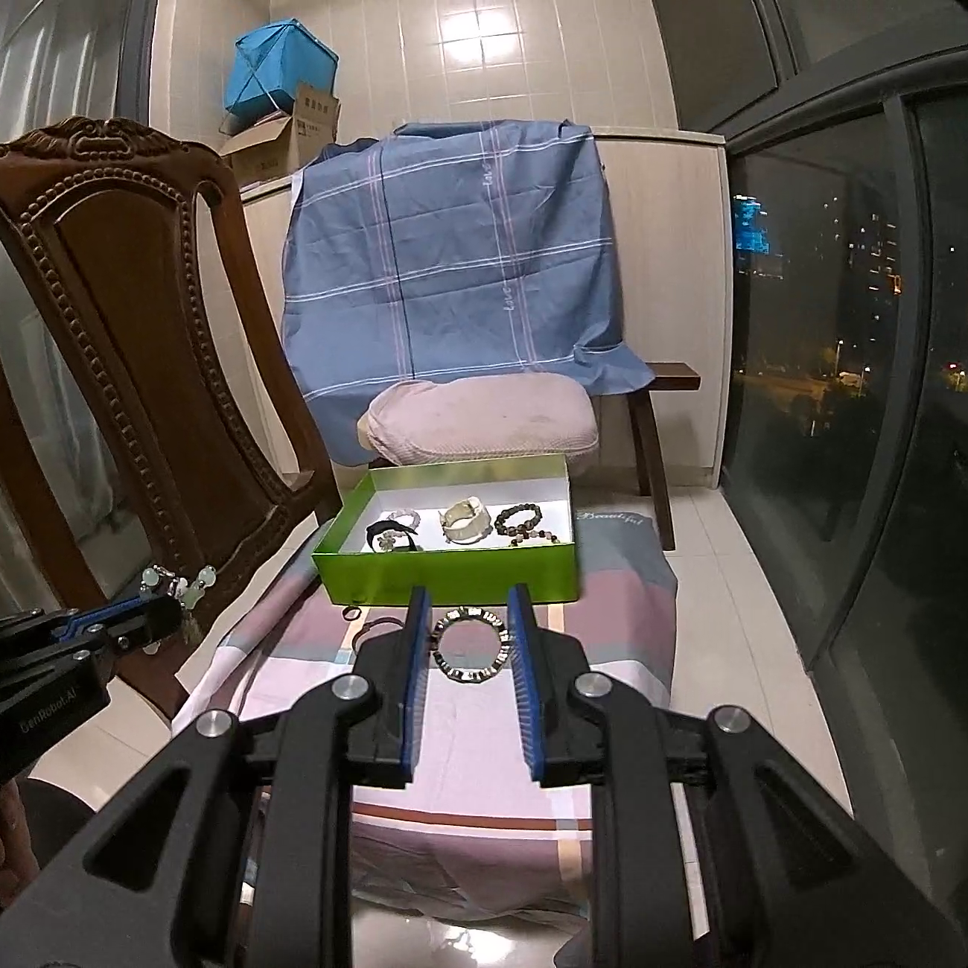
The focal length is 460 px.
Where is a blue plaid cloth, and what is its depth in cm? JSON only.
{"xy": [444, 253], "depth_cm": 113.7}
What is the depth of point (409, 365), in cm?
120.2
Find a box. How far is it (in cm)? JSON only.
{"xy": [481, 572], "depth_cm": 44.2}
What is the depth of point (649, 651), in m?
0.39
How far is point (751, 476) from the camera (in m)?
1.16
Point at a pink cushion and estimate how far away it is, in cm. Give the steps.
Location: (514, 415)
Endpoints: (363, 417), (595, 420)
Span in the image = sqrt((595 - 363)^2 + (420 - 417)^2) = 232 px
True span ≈ 38.9 cm
Distance from the camera = focal length * true span / span in the image = 460 * 38.9 / 232 = 77.1 cm
